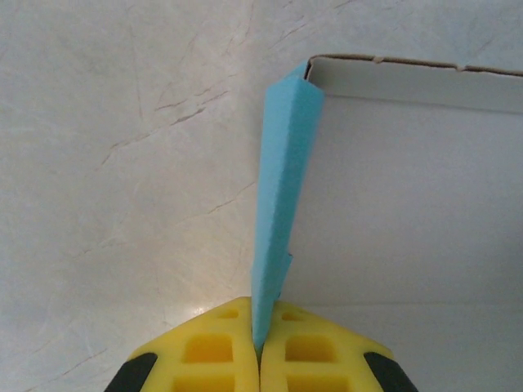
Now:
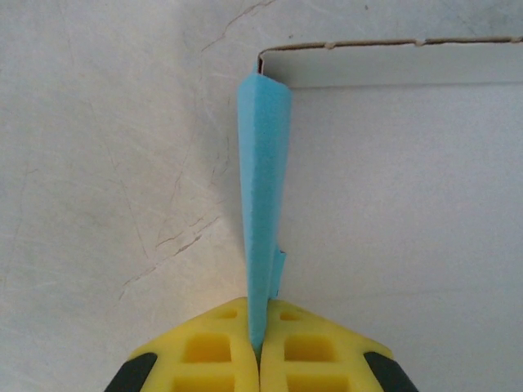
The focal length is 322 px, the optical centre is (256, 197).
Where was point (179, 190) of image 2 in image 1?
[191, 53]
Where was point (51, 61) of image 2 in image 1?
out of view
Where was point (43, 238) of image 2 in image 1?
[30, 74]
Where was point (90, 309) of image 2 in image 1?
[67, 169]
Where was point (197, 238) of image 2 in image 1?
[199, 111]
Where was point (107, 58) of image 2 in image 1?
out of view
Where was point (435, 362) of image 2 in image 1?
[408, 294]
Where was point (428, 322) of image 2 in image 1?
[410, 250]
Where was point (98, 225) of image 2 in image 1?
[95, 73]
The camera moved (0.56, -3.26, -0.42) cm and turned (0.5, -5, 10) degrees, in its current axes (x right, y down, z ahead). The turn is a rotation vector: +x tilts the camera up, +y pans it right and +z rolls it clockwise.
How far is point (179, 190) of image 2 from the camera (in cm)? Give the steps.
Match in image 1: (191, 53)
Lens distortion: small
With the camera's turn undone = (191, 53) rotated by (-0.5, 5, -10) degrees = (197, 69)
Shift in y = 69 - 190 = -121 px
Pixels from centre = 69 - 197 = -128 px
Depth = (focal length · move down - pixels from centre · move ahead) / shift = (322 · (-3.26) - (-128) · (-0.42)) / (-121) = (-1049.72 - 53.76) / (-121) = -1103.48 / (-121) = 9.1 cm
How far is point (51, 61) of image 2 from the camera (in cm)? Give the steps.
Match in image 1: out of view, so can't triangulate
Estimated depth ≈ 8.2 cm
